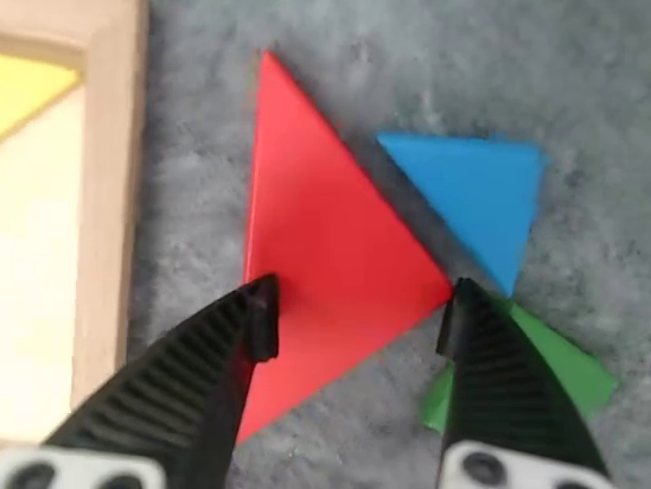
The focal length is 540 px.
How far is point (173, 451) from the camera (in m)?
0.076
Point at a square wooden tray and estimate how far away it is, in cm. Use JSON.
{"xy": [109, 157], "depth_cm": 10.9}
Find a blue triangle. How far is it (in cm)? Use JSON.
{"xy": [471, 192], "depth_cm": 11.2}
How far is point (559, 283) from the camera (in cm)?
12.6
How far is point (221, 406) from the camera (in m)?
0.090
